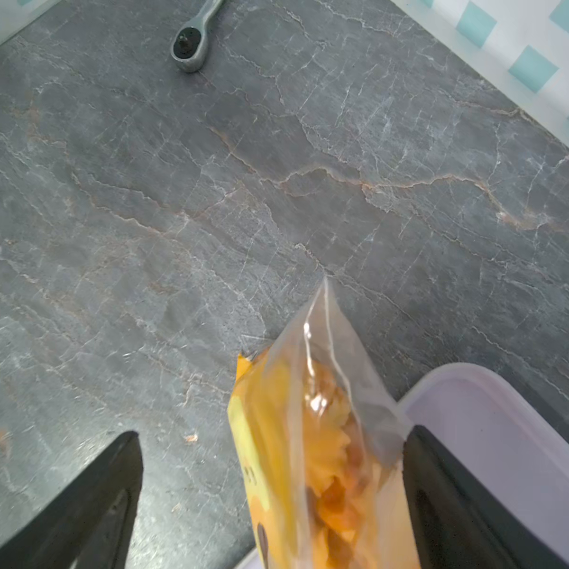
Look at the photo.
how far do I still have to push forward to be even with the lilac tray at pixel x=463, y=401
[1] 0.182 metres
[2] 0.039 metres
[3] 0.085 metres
[3]
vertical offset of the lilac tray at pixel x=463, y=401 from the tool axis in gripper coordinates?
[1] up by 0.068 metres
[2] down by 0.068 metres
[2]
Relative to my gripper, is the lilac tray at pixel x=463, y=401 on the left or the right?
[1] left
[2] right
[2]
